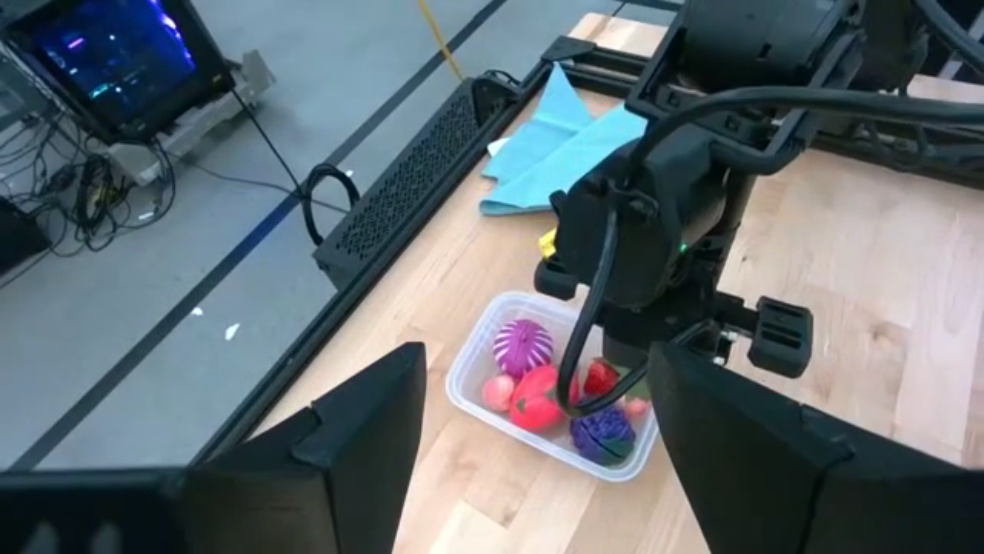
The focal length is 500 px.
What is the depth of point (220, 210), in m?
1.979
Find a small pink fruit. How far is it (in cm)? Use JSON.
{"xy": [500, 385], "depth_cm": 44.0}
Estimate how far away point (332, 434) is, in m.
0.065
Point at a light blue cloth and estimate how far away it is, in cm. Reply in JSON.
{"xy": [520, 194], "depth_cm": 57.7}
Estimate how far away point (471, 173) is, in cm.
63.6
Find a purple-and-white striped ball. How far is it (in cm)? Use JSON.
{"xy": [525, 343], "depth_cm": 44.6}
